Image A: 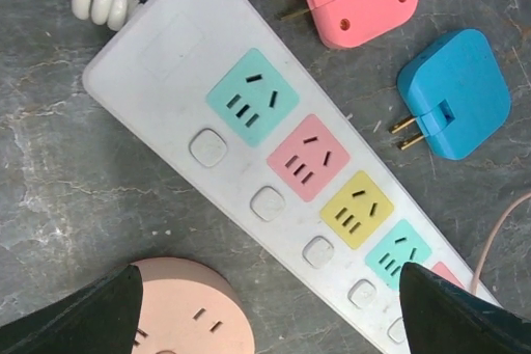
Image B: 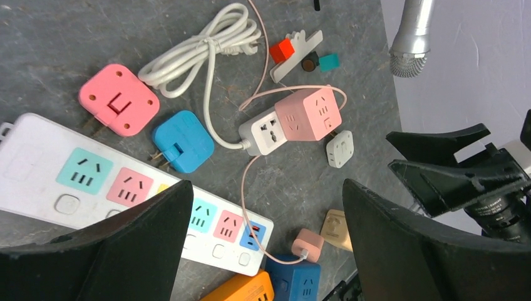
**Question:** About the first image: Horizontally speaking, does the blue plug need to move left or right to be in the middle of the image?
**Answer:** left

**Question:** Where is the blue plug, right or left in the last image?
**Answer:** left

